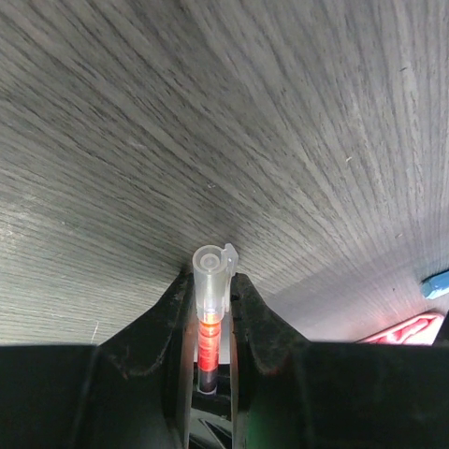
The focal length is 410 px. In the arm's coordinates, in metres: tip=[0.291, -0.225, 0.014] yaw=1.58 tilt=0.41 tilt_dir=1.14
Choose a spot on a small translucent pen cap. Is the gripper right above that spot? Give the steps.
Small translucent pen cap: pixel (213, 259)
Going straight down, the gripper lands at: (206, 270)
Offset right in the picture ≈ 0.001 m
Offset up in the picture ≈ 0.017 m
Picture right, in the arm's axes = (cos(yaw), sin(yaw)) = (cos(1.58), sin(1.58)) = (-0.009, 1.000)
Picture up, in the arm's axes = (-sin(yaw), cos(yaw)) = (-1.000, -0.009)
Move = offset right * picture right + offset up * picture up = 0.001 * (-0.009, 1.000) + 0.017 * (-1.000, -0.009) = (-0.017, 0.001) m
Goal = tip + move = (0.291, -0.225) + (-0.017, 0.001) = (0.274, -0.224) m
Distance to move = sqrt((-0.017)^2 + 0.001^2) = 0.017 m
Lined up (within 0.02 m)? 0.017 < 0.02, so yes
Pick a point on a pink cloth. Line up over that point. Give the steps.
Pink cloth: pixel (414, 331)
Going straight down, the gripper lands at: (206, 270)
Offset right in the picture ≈ 0.264 m
Offset up in the picture ≈ -0.361 m
Picture right, in the arm's axes = (cos(yaw), sin(yaw)) = (cos(1.58), sin(1.58)) = (-0.009, 1.000)
Picture up, in the arm's axes = (-sin(yaw), cos(yaw)) = (-1.000, -0.009)
Move = offset right * picture right + offset up * picture up = 0.264 * (-0.009, 1.000) + (-0.361) * (-1.000, -0.009) = (0.359, 0.267) m
Goal = tip + move = (0.291, -0.225) + (0.359, 0.267) = (0.650, 0.042) m
Distance to move = sqrt(0.359^2 + 0.267^2) = 0.447 m
Lined up before moving (within 0.02 m)? 0.447 >= 0.02, so no
